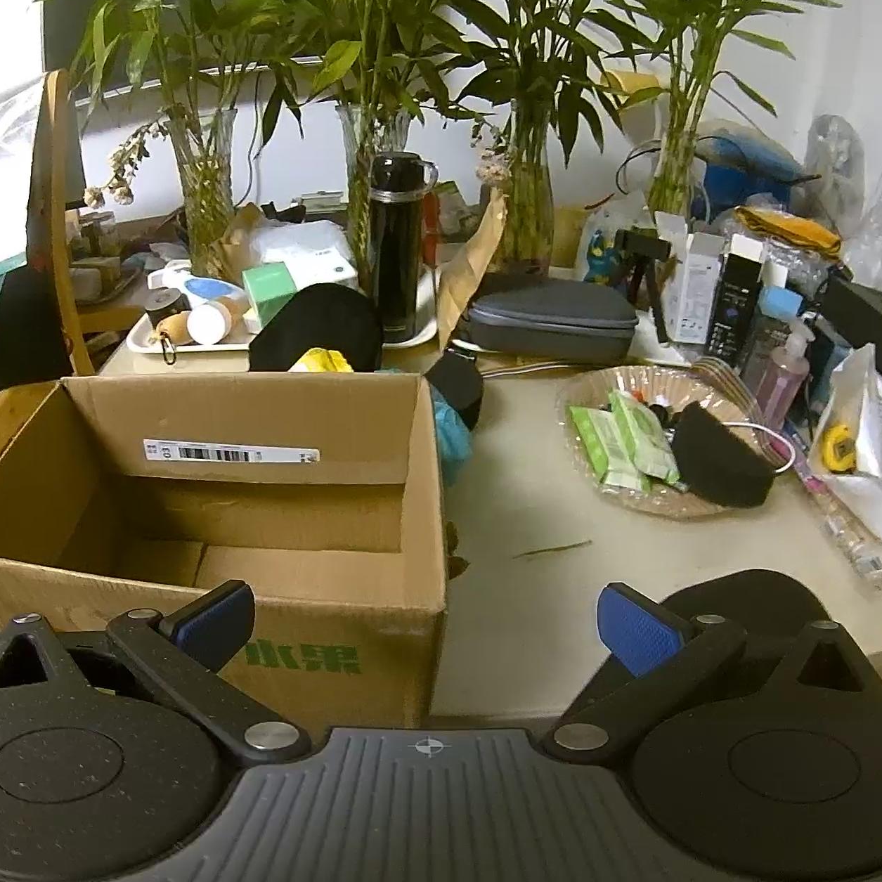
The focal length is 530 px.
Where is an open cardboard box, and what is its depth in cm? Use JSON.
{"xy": [324, 646], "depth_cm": 21.0}
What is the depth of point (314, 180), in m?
1.144
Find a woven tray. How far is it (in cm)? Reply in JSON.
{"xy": [584, 400], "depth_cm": 57.1}
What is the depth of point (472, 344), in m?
0.646
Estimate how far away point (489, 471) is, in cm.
50.6
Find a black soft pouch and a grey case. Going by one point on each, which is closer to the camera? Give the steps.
Black soft pouch: pixel (317, 327), depth: about 50.6 cm
Grey case: pixel (549, 320), depth: about 58.9 cm
Depths: 50.6 < 58.9
Closer: black soft pouch
